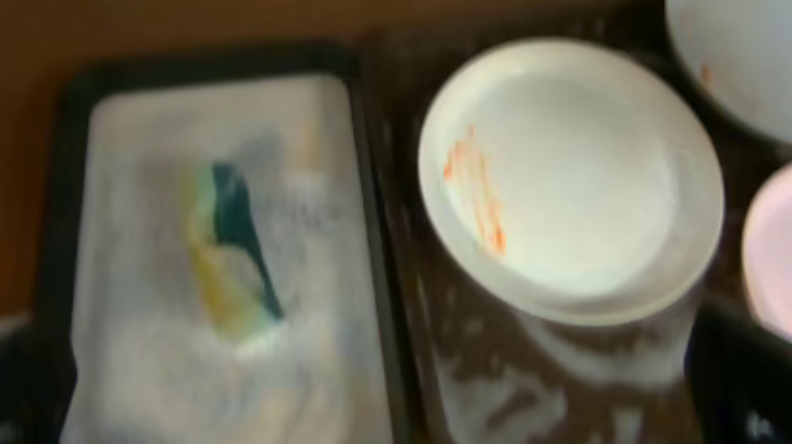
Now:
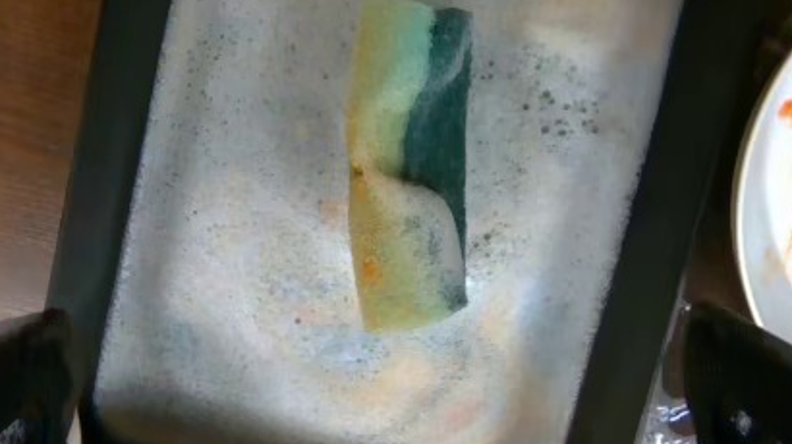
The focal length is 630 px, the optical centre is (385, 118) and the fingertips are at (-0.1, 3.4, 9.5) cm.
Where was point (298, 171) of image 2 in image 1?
[172, 299]
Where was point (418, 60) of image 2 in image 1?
[211, 188]
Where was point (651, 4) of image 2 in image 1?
[342, 147]
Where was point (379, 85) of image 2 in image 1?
[194, 204]
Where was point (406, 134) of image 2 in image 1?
[214, 221]
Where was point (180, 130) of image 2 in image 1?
[95, 300]
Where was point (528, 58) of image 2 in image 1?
[287, 191]
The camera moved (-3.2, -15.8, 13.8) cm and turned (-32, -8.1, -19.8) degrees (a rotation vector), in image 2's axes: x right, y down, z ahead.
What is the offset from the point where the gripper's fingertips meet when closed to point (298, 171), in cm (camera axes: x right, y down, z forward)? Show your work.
Same point in image 1: (172, 299)
Lens distortion: small
With the camera's turn undone = (172, 299) rotated by (32, 8.1, 19.8) degrees = (277, -124)
Disparity in y = -124 − 171 = -295 px
Pixels from centre = -124 − 118 = -242 px
Depth = (focal length × move down − pixels from centre × move ahead) ÷ disparity = (630 × (-15.8) − (-242) × 13.8) ÷ (-295) = (-9954 − (-3339.6)) ÷ (-295) = -6614.4 ÷ (-295) = 22.4 cm
Right of the camera = (x − centre x) × depth ÷ focal length = (298 − 385) × 22.4 ÷ 630 = -3.1 cm
Down from the camera = (y − centre y) × depth ÷ focal length = (171 − 118) × 22.4 ÷ 630 = 1.9 cm
From the fingertips = (right, down, depth) − fingertips = (-3.1, 1.9, 22.4) − (-0.1, 3.4, 9.5) = (-3.0, -1.5, 12.9) cm
If I closed now, would that point be between the fingertips? no
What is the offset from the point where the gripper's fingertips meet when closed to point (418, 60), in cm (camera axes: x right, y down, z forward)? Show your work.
Same point in image 1: (211, 188)
Lens distortion: small
With the camera's turn undone = (211, 188) rotated by (32, 8.1, 19.8) degrees = (340, -231)
Disparity in y = -231 − 60 = -291 px
Pixels from centre = -231 − 118 = -349 px
Depth = (focal length × move down − pixels from centre × move ahead) ÷ disparity = (630 × (-15.8) − (-349) × 13.8) ÷ (-291) = (-9954 − (-4816.2)) ÷ (-291) = -5137.8 ÷ (-291) = 17.7 cm
Right of the camera = (x − centre x) × depth ÷ focal length = (418 − 385) × 17.7 ÷ 630 = 0.9 cm
Down from the camera = (y − centre y) × depth ÷ focal length = (60 − 118) × 17.7 ÷ 630 = -1.6 cm
From the fingertips = (right, down, depth) − fingertips = (0.9, -1.6, 17.7) − (-0.1, 3.4, 9.5) = (1.0, -5.0, 8.2) cm
If I closed now, would that point be between the fingertips? no
